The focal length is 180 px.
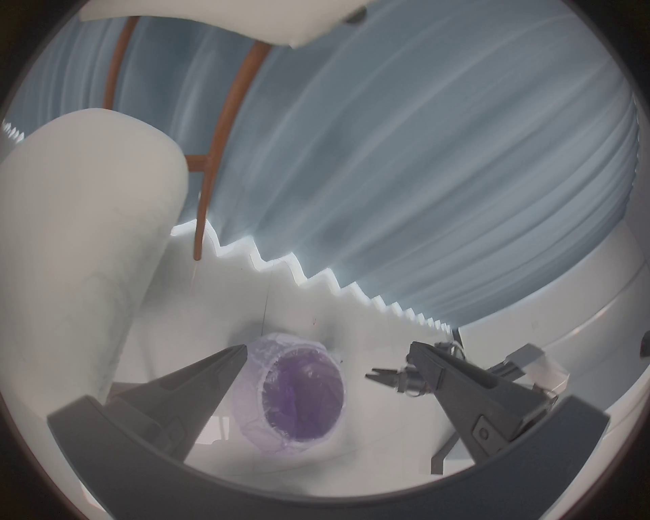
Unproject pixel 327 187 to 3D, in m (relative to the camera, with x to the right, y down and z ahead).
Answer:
(0.007, -0.200, 0.457)

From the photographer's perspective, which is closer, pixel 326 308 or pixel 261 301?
pixel 261 301

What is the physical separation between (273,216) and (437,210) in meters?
0.590

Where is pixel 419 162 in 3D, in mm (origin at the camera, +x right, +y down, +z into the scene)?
(272, -283, 424)

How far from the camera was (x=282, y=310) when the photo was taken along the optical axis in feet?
2.235

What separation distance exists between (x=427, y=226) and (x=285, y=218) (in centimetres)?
53.4

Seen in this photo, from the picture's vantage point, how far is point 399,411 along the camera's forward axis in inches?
27.76

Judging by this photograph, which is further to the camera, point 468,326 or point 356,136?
point 468,326

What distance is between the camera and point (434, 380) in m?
0.064

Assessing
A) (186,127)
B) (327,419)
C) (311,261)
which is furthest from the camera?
(311,261)

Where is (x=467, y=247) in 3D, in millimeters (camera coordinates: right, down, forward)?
(636, -58, 646)

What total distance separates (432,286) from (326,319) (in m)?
0.621

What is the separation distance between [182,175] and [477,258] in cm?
110.0

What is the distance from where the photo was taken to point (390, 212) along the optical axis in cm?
54.5

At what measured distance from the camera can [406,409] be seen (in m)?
0.735

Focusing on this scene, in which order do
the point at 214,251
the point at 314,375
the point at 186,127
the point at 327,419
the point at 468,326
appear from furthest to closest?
1. the point at 468,326
2. the point at 214,251
3. the point at 314,375
4. the point at 327,419
5. the point at 186,127

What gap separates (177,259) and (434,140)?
903mm

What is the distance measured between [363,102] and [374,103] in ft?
0.090

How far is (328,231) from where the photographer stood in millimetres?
678

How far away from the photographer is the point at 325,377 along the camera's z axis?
0.445 m

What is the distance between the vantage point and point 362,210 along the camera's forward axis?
0.594 m

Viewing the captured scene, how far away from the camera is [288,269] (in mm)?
812

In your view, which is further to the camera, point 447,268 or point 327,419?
point 447,268
